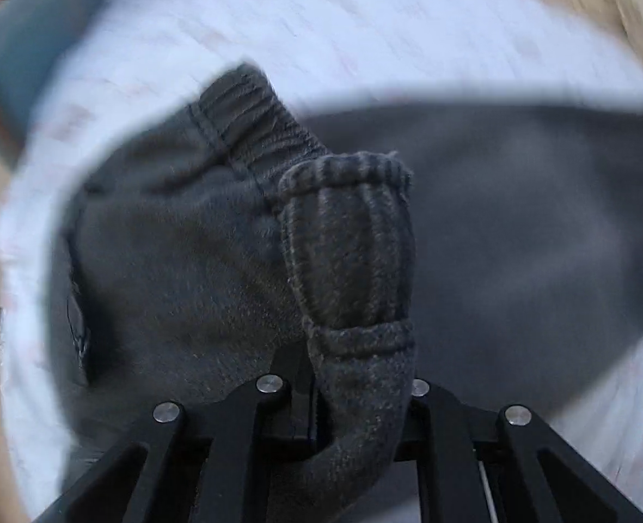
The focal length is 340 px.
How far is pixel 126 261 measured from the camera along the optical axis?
5.26 inches

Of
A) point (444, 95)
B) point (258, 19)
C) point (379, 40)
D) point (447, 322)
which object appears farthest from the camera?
point (258, 19)

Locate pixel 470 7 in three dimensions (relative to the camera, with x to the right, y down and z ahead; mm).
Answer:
(204, -350, 332)

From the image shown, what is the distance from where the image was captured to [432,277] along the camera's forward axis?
0.610 feet

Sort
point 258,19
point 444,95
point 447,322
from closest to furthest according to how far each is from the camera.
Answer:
point 447,322, point 444,95, point 258,19

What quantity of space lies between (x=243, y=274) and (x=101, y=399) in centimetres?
9.6

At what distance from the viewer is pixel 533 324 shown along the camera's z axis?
0.546ft

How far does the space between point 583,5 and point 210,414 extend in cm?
77.3

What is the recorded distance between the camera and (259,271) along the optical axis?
0.14 m

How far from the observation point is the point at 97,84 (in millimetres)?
322

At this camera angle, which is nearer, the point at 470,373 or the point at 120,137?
the point at 470,373

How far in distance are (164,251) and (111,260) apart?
28 millimetres

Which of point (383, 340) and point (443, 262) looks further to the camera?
point (443, 262)

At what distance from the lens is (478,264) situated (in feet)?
0.61

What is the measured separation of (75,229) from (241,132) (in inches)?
3.88

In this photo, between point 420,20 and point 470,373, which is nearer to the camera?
point 470,373

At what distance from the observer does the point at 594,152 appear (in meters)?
0.21

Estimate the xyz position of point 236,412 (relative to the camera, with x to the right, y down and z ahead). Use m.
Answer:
(-0.020, 0.035, 0.070)

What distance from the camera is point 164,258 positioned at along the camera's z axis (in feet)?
0.45

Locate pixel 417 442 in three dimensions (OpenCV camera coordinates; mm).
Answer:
(21, 41, 65)

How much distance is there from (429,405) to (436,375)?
0.10 m

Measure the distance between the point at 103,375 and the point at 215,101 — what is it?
0.14 m

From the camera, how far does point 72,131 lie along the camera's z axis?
0.979 ft
